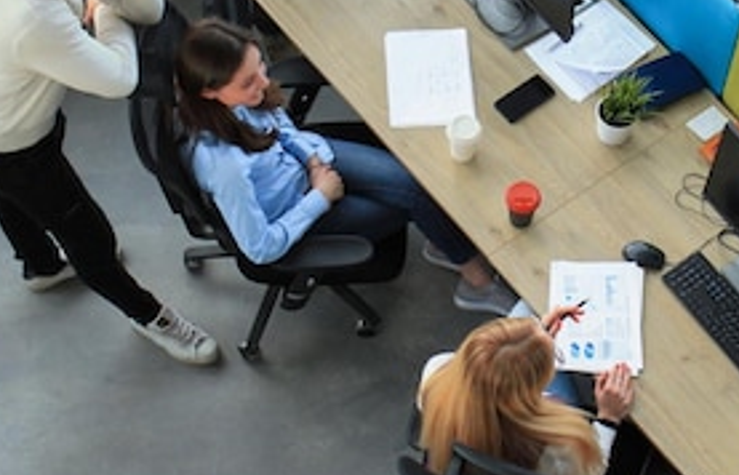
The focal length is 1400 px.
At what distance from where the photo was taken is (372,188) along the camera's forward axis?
4011 millimetres

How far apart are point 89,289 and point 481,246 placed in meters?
1.44

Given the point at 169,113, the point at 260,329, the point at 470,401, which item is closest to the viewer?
the point at 470,401

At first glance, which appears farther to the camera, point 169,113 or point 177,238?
point 177,238

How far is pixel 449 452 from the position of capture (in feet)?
10.2

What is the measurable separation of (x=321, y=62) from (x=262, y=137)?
36 cm

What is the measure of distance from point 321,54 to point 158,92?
1.95 feet

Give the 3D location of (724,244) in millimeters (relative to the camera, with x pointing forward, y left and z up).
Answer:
(3604, -925, -20)

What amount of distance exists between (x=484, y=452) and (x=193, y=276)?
66.5 inches

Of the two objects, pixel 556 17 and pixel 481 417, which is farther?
pixel 556 17

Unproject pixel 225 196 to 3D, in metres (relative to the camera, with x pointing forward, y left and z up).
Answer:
(3.67, 0.37, 0.11)

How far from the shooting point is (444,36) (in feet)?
13.1

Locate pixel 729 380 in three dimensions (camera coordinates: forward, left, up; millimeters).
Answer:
(3415, -884, -352)

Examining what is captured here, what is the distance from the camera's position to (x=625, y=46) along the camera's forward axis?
12.9 ft

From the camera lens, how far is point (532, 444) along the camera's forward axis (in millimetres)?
3087

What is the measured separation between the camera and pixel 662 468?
3.48 m

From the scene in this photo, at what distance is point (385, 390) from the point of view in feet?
14.0

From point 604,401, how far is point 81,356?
175 centimetres

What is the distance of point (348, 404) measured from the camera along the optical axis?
4.25 metres

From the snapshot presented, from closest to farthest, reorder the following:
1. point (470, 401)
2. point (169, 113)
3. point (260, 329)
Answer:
point (470, 401) → point (169, 113) → point (260, 329)

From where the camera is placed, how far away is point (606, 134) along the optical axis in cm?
374

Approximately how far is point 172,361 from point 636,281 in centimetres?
152
